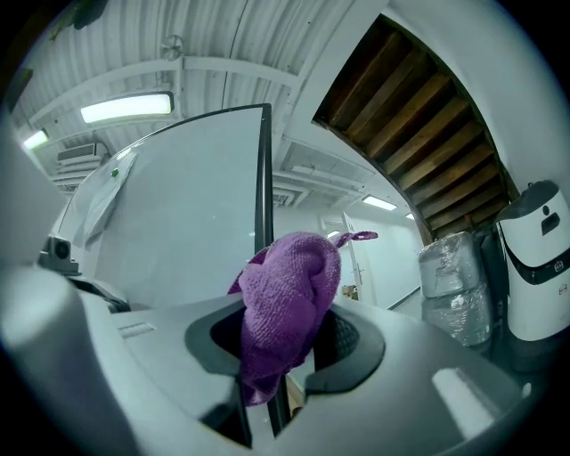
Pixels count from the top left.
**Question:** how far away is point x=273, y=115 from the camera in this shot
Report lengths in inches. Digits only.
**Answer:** 48.1

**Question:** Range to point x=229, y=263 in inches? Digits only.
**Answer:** 5.5

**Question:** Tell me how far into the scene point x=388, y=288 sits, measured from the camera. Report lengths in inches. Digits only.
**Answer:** 94.1

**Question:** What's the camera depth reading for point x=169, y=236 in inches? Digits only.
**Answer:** 5.7

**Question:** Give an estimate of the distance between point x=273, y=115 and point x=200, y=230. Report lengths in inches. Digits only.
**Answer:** 63.5

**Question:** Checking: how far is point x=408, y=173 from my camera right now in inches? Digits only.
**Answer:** 45.6

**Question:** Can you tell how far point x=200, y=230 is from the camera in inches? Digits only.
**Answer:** 5.9

